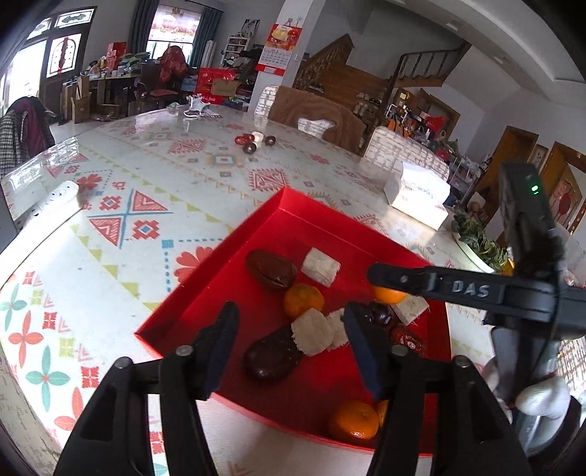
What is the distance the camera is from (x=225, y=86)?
2.055m

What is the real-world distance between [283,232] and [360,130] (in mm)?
798

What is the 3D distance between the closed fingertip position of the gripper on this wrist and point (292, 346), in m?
0.032

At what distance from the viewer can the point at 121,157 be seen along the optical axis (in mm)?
285

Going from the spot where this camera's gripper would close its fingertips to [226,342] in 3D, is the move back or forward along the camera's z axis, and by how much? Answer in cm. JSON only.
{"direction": "back", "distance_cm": 4.2}

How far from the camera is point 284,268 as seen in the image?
18.7 centimetres

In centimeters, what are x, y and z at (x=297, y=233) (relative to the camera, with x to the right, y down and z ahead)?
(0.7, -1.6, 26.9)

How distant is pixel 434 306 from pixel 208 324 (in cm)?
24.4

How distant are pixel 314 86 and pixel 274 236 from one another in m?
3.904

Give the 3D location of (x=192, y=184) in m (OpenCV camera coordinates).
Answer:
(-0.140, -0.088, 0.286)

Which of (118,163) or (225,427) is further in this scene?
(118,163)

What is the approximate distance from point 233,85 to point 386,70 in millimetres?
3606

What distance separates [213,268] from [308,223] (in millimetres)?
148

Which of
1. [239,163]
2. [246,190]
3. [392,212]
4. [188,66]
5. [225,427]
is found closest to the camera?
[225,427]

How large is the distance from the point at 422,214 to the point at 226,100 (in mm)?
2611

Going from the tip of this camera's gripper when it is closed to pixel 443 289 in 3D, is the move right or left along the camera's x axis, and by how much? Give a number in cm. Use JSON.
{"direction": "right", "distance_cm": 7.9}

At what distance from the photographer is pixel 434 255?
1.181 feet

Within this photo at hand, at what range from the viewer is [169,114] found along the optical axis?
1.692ft

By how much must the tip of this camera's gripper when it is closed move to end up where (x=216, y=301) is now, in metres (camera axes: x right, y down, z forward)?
(-0.061, 0.010, 0.042)

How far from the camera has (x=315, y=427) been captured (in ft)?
0.388

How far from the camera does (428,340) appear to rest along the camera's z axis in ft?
0.655

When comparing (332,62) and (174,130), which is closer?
(174,130)

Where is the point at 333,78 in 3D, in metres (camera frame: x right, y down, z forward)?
(0.734, -3.037, 3.199)

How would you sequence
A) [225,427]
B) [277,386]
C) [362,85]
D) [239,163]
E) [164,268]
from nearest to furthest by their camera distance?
1. [225,427]
2. [277,386]
3. [164,268]
4. [239,163]
5. [362,85]

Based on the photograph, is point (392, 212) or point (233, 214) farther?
point (392, 212)

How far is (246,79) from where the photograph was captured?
2.142 meters

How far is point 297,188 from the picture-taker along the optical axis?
36.1 cm
